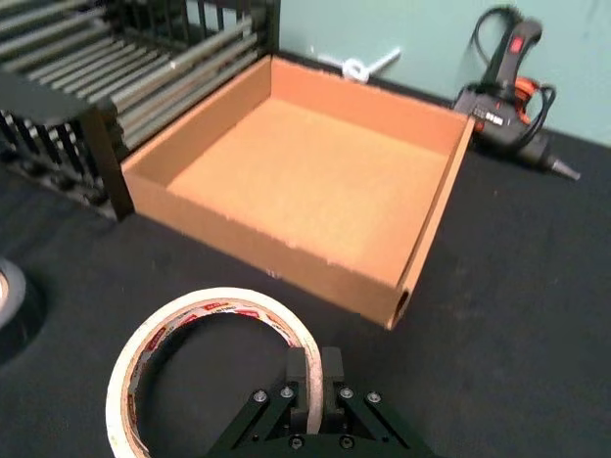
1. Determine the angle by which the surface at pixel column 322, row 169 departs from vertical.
89 degrees
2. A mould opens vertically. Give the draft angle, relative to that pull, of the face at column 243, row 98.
0 degrees
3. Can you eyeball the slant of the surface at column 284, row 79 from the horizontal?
88 degrees
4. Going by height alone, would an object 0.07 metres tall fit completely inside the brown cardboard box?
no
